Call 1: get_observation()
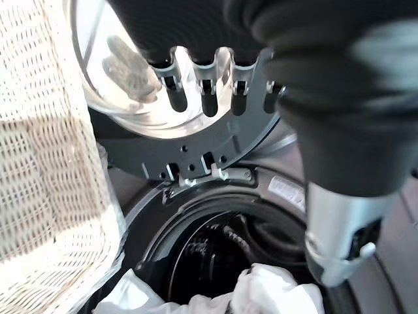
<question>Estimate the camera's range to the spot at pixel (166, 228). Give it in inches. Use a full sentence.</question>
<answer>The spot at pixel (166, 228) lies at roughly 15.3 in from the camera.</answer>
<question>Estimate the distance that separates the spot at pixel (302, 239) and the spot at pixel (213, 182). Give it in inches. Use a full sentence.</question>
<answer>The estimated distance from the spot at pixel (213, 182) to the spot at pixel (302, 239) is 6.6 in.</answer>
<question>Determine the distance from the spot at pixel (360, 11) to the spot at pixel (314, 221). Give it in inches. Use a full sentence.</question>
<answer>The segment joining the spot at pixel (360, 11) and the spot at pixel (314, 221) has a length of 2.5 in.</answer>
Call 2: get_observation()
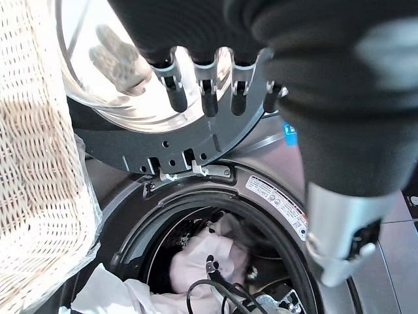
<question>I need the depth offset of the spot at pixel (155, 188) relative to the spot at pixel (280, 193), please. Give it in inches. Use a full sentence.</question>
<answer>Measured from the camera, the spot at pixel (155, 188) sits behind the spot at pixel (280, 193) by 2.4 in.</answer>
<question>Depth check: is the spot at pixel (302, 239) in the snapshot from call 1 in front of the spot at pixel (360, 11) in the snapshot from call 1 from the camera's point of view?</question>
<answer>No.</answer>
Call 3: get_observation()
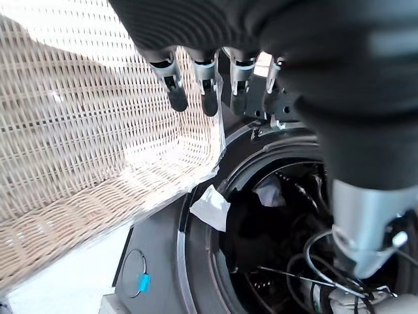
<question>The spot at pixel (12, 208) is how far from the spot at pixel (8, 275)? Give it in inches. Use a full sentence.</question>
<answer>A straight line from the spot at pixel (8, 275) to the spot at pixel (12, 208) would be 2.8 in long.</answer>
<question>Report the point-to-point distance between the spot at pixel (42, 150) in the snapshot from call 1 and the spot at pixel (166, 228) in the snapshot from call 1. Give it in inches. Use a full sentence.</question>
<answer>The 3D distance between the spot at pixel (42, 150) in the snapshot from call 1 and the spot at pixel (166, 228) in the snapshot from call 1 comes to 9.1 in.</answer>
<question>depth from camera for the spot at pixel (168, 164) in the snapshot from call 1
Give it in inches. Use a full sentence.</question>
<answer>The z-distance from the camera to the spot at pixel (168, 164) in the snapshot from call 1 is 13.8 in.</answer>
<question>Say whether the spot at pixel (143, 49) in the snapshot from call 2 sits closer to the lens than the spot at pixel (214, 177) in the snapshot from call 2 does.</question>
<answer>Yes.</answer>
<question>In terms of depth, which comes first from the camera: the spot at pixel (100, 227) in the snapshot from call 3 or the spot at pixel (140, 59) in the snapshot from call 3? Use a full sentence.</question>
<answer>In the comparison between the spot at pixel (100, 227) in the snapshot from call 3 and the spot at pixel (140, 59) in the snapshot from call 3, the closer to the camera is the spot at pixel (100, 227) in the snapshot from call 3.</answer>
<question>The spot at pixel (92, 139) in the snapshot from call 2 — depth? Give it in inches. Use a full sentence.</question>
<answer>The camera sees the spot at pixel (92, 139) in the snapshot from call 2 at a depth of 14.4 in.</answer>
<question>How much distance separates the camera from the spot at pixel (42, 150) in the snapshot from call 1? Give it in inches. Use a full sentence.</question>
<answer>Relative to the camera, the spot at pixel (42, 150) in the snapshot from call 1 sits at a depth of 9.0 in.</answer>
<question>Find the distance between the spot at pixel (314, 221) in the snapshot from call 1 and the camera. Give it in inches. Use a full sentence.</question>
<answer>The spot at pixel (314, 221) in the snapshot from call 1 lies at roughly 3.1 in from the camera.</answer>
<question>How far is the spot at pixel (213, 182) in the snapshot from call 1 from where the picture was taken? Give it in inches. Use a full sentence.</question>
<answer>The spot at pixel (213, 182) in the snapshot from call 1 has a depth from the camera of 14.2 in.</answer>
